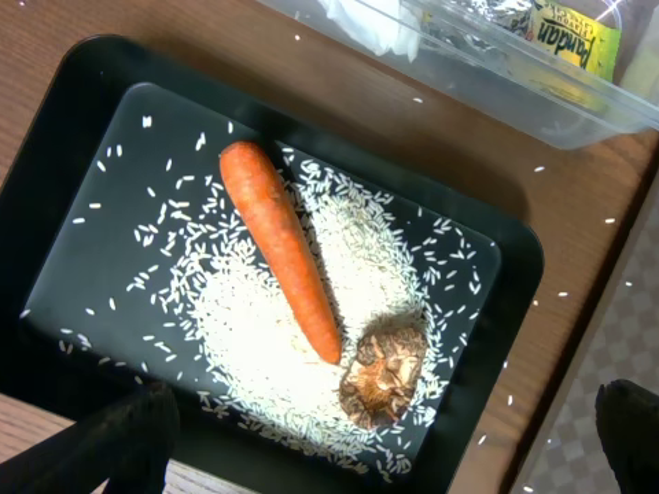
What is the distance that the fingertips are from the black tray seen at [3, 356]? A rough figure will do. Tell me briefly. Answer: My estimate: 257 mm.
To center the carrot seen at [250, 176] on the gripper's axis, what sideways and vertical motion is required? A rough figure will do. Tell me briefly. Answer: That's 73 mm to the left and 2 mm up.
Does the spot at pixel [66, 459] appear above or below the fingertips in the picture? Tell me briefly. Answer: The spot at pixel [66, 459] appears below the fingertips in the picture.
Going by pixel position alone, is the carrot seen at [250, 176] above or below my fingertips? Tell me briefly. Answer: The carrot seen at [250, 176] appears above the fingertips in the photo.
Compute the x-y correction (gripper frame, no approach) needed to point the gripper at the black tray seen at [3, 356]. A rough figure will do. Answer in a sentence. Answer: The gripper should go 210 mm to the left and 87 mm down.
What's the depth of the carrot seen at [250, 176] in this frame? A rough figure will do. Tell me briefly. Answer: The camera is 238 mm from the carrot seen at [250, 176].
